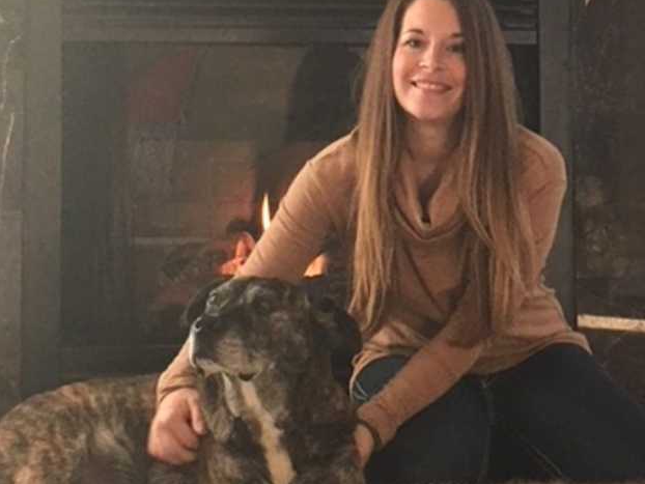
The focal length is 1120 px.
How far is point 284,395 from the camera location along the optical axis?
154 centimetres

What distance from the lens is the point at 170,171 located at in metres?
2.56

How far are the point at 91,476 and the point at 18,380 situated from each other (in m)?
0.89

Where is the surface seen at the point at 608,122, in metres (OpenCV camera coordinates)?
(0.64, -0.27, 2.51)

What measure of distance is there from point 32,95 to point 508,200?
124 cm

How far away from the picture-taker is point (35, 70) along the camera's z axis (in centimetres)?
245

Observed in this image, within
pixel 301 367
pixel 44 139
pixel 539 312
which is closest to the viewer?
pixel 301 367

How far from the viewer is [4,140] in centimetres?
244

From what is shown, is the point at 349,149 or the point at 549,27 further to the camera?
the point at 549,27

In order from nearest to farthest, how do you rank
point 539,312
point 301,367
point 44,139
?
point 301,367 → point 539,312 → point 44,139

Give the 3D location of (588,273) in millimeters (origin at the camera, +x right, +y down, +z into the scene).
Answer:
(594, 70, 2511)

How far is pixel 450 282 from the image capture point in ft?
5.58

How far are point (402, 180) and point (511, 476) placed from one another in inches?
21.9

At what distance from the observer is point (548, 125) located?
2.50m

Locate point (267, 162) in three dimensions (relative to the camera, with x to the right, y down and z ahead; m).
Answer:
(-0.13, -0.18, 2.56)

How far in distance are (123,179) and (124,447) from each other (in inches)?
39.9

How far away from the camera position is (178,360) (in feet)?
5.39

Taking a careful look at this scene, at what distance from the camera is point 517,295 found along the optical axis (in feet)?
5.54

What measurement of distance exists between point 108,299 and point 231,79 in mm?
576

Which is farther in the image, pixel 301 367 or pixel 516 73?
pixel 516 73

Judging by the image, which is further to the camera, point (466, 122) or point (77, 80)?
point (77, 80)

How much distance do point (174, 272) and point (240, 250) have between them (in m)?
0.16

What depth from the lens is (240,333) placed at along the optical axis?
1489 mm
